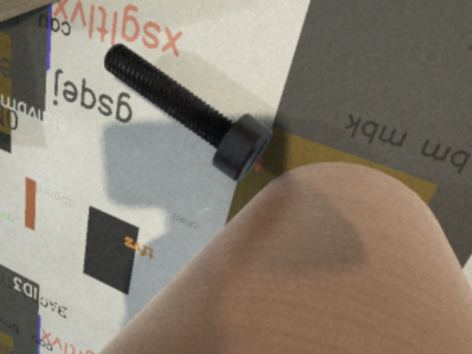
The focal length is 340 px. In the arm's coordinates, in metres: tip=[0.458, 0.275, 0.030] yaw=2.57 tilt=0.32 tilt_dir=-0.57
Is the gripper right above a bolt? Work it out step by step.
Bolt: pixel (193, 113)
Spot straight below the gripper: (320, 248)
Offset right in the image ≈ -0.045 m
Offset up in the image ≈ 0.050 m
Image right, in the arm's axes = (cos(yaw), sin(yaw)) = (cos(2.57), sin(2.57)) = (-0.841, 0.541)
Image up, in the arm's axes = (-sin(yaw), cos(yaw)) = (-0.541, -0.841)
Move = offset right × image right + offset up × image up = -0.045 × (-0.841, 0.541) + 0.050 × (-0.541, -0.841) = (0.011, -0.066) m
Target = tip + move = (0.458, 0.275) + (0.011, -0.066) = (0.469, 0.209) m
Length of the move = √(0.011² + (-0.066)²) = 0.067 m
Lined up (within 0.02 m)? 0.067 ≥ 0.02, so no
